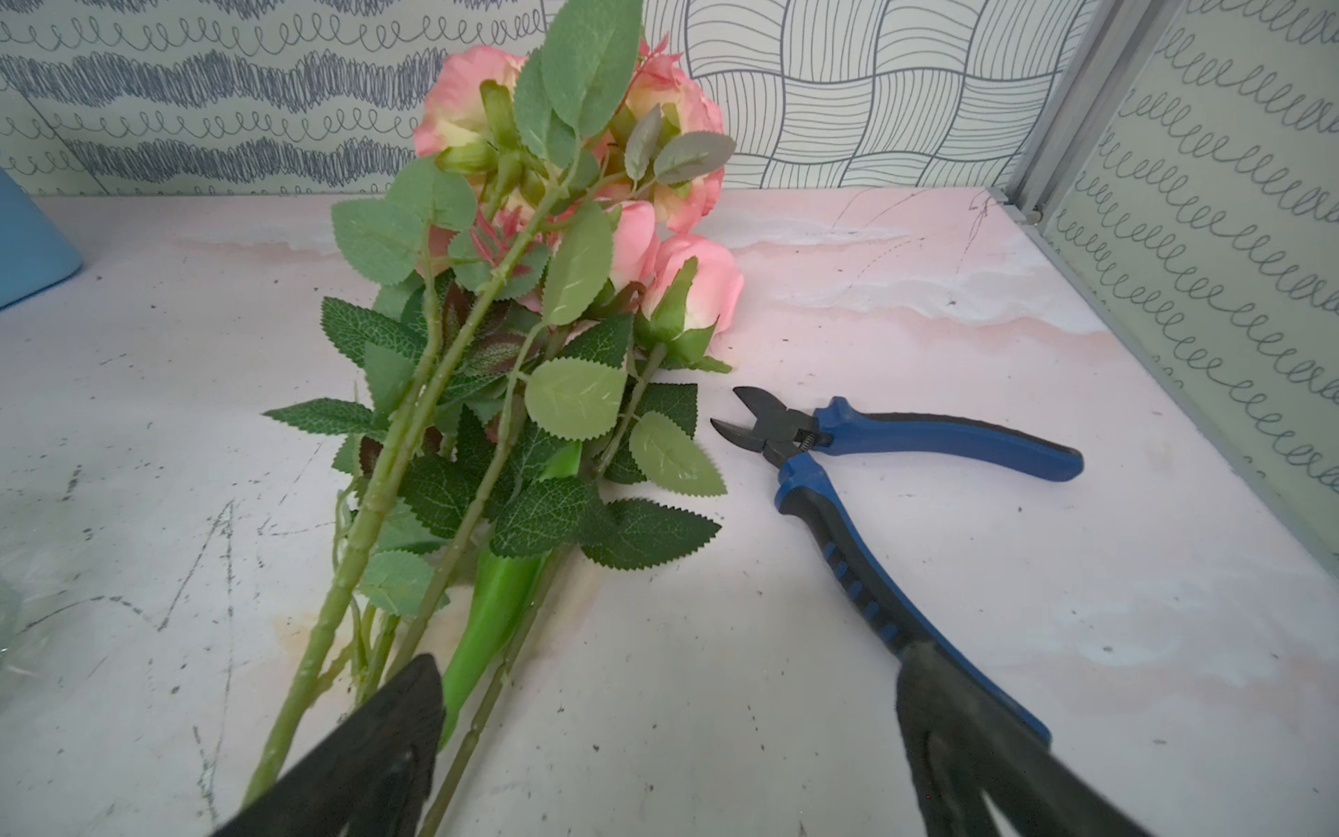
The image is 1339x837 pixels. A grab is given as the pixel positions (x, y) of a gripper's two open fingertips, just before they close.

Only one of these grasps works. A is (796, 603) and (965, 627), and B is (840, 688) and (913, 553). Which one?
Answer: B

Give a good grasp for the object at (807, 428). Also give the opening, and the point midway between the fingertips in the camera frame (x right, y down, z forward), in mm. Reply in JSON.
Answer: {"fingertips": [[868, 481], [920, 410]], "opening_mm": 51, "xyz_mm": [106, 15, 213]}

